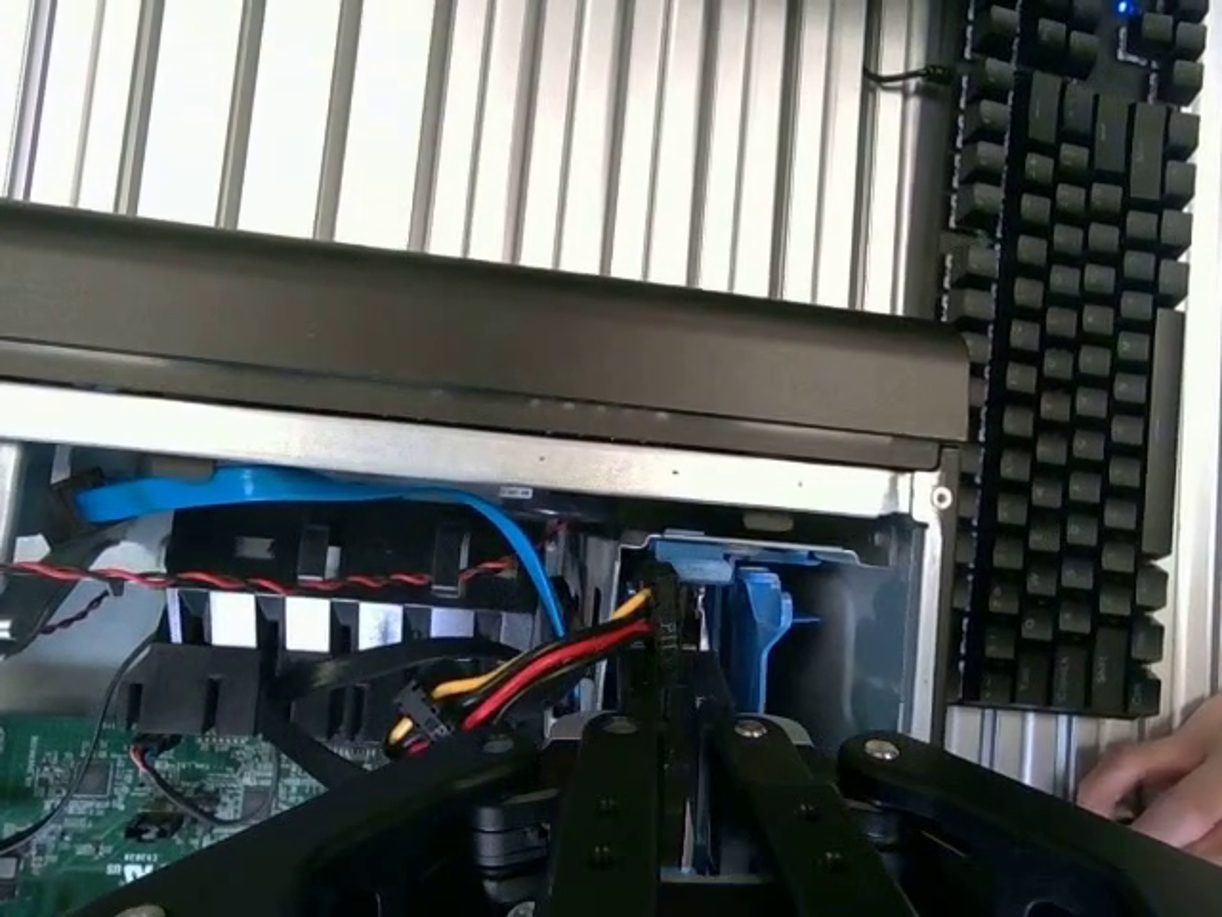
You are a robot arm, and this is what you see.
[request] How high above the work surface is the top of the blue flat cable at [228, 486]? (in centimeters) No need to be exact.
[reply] 17 cm
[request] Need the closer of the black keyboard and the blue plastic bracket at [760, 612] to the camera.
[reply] the blue plastic bracket
